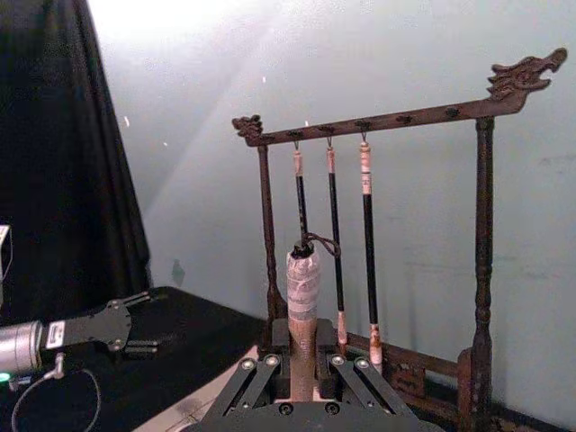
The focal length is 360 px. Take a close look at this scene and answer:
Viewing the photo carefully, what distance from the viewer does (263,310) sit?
0.711 meters

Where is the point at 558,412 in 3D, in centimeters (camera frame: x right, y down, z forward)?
(29.9, 21.6, 38.7)

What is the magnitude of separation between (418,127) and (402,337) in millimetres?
291

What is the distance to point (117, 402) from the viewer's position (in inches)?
19.75

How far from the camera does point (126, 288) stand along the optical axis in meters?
0.997

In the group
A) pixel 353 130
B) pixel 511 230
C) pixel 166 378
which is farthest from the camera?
pixel 166 378

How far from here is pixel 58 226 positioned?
91.8 cm

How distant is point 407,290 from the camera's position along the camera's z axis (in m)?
0.482

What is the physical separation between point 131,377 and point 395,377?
0.415 metres

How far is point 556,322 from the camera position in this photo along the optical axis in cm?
37.0

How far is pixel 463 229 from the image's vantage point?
1.361 feet

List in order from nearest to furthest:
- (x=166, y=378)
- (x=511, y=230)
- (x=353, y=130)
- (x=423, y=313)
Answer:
(x=353, y=130) → (x=511, y=230) → (x=423, y=313) → (x=166, y=378)

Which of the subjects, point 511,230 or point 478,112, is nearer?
point 478,112

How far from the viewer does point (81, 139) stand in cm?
95.4

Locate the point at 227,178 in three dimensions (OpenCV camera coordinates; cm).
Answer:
(-11.7, -7.5, 70.8)

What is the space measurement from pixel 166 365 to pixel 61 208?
58.3 centimetres

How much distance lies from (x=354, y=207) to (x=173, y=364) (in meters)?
0.393

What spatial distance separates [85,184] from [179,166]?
1.100ft

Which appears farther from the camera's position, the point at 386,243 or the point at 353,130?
the point at 386,243

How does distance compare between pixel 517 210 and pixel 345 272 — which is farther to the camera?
pixel 345 272

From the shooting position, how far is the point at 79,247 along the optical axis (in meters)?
0.949

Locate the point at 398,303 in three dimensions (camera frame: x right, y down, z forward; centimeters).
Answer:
(15.8, 12.3, 49.7)

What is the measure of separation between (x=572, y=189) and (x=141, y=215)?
957mm
